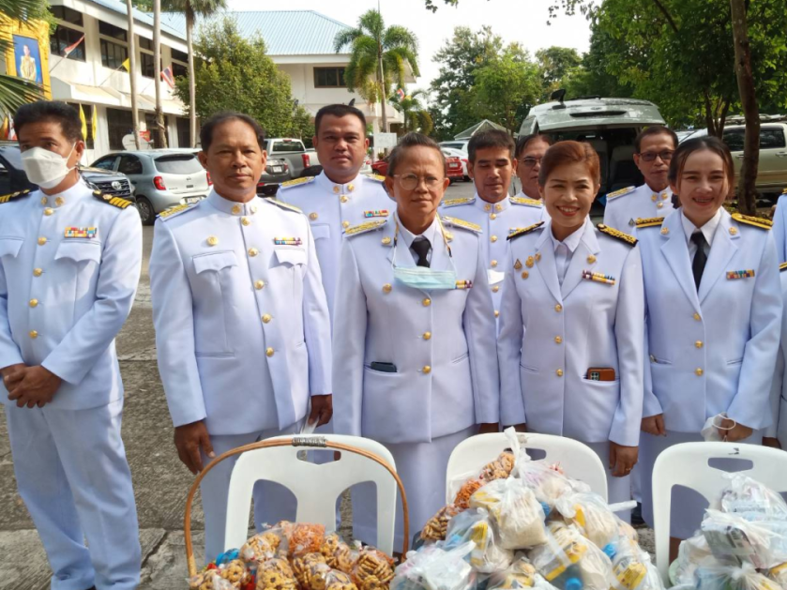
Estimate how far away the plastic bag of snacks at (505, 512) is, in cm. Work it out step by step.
Endpoints: (489, 482), (537, 545)
Actual span ≈ 15.5 cm
Apparent span = √((537 - 489)² + (545 - 482)²) = 79 px
Focal length ≈ 680 px
Depth = focal length · actual span / apparent span = 680 · 15.5 / 79 = 133.4 cm
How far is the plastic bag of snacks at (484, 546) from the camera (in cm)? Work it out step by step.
Endpoints: (459, 512), (496, 572)
Actual span ≈ 13.7 cm
Apparent span = √((496 - 459)² + (572 - 512)²) = 70 px
Depth = focal length · actual span / apparent span = 680 · 13.7 / 70 = 133.1 cm
